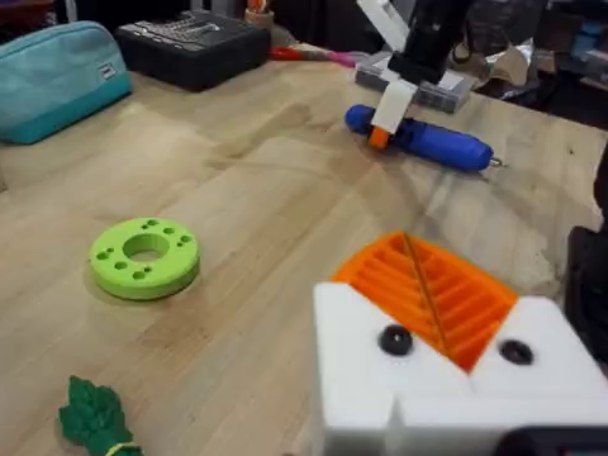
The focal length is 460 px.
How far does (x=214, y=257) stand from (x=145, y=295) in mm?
78

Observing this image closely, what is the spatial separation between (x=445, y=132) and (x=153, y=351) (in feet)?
1.51

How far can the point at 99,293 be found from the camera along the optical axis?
0.36 metres

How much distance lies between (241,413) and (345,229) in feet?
0.76

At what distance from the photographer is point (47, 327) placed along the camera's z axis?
333 mm

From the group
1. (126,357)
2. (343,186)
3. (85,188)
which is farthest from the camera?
(343,186)

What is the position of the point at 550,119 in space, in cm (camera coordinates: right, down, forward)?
(43.7, -19.2, 83.3)

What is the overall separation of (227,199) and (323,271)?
141mm

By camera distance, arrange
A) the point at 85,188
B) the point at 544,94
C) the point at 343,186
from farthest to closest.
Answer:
the point at 544,94 > the point at 343,186 > the point at 85,188

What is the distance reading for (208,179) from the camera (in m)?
0.52

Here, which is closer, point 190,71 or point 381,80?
point 190,71

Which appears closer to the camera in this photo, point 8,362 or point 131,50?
point 8,362

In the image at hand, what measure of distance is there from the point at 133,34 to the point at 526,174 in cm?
61.7

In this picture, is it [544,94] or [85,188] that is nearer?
[85,188]

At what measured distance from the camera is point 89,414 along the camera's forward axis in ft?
0.86

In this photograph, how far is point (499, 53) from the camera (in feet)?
5.10

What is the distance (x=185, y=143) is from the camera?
1.894 feet

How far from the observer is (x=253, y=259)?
1.393ft

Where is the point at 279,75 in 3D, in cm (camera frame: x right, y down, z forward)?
(-4.4, -27.0, 81.9)

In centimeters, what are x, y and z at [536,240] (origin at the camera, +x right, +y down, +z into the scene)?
(25.9, 1.4, 52.0)

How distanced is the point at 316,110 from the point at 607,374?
1.665 feet

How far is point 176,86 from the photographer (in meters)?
0.72

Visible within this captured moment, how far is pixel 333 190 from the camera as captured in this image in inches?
21.24
